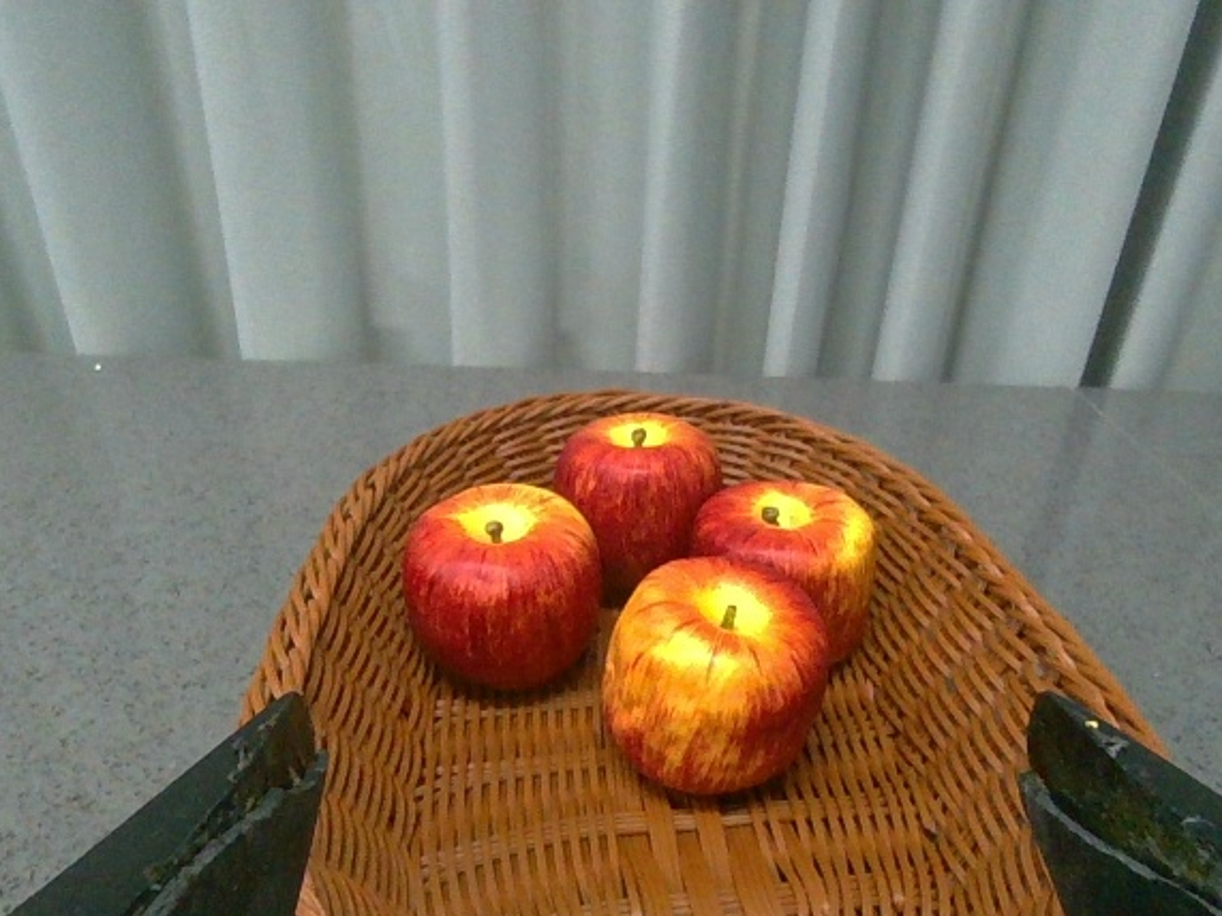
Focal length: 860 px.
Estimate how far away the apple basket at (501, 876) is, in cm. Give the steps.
Real size ~ 23.8 cm
Opposite edges: (245, 709), (1135, 709)
Size in the image = 1135 - 245 = 890 px
Distance from the camera = focal length * real size / size in the image = 860 * 23.8 / 890 = 23.0 cm
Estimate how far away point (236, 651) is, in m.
0.352
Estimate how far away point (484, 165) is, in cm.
58.3
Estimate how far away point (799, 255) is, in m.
0.612
